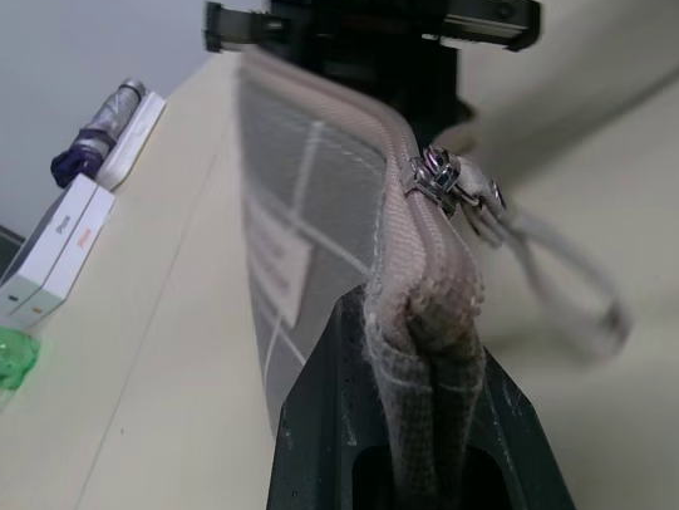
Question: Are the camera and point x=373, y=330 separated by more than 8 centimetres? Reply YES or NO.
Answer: NO

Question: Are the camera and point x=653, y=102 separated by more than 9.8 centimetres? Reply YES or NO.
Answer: YES

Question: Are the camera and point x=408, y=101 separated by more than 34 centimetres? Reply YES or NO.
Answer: NO

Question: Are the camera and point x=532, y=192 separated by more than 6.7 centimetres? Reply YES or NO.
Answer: YES

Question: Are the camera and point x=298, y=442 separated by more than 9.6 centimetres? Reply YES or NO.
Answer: NO

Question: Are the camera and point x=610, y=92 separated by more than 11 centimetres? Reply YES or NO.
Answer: YES

